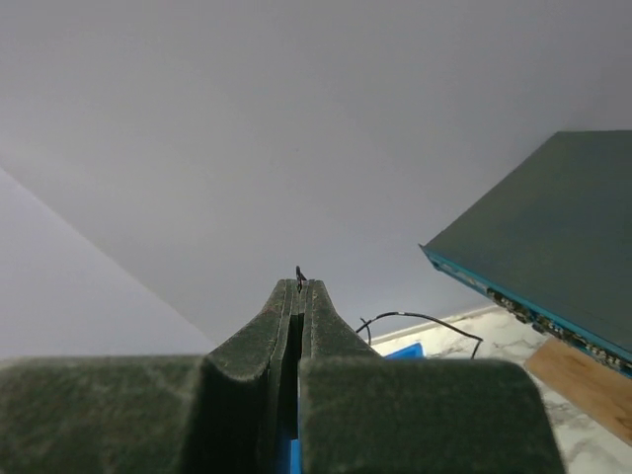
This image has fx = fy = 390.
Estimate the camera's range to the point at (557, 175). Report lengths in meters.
0.525
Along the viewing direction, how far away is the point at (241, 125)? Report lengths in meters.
0.701
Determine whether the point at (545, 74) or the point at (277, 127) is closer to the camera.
point at (545, 74)
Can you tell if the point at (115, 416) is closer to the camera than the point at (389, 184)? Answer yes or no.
yes
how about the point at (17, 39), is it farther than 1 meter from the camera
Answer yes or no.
no
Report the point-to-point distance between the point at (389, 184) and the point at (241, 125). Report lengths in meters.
0.290
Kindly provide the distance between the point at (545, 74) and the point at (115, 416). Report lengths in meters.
0.687
